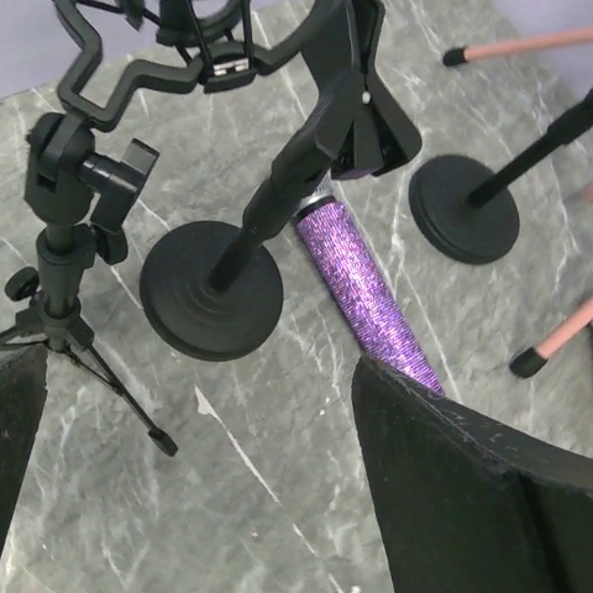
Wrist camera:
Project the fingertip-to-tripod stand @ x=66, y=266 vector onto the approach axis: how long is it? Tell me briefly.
Close to 6.6 cm.
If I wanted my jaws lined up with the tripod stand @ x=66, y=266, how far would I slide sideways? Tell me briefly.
5.7 cm to the left, roughly.
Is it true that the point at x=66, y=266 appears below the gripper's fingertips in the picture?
No.
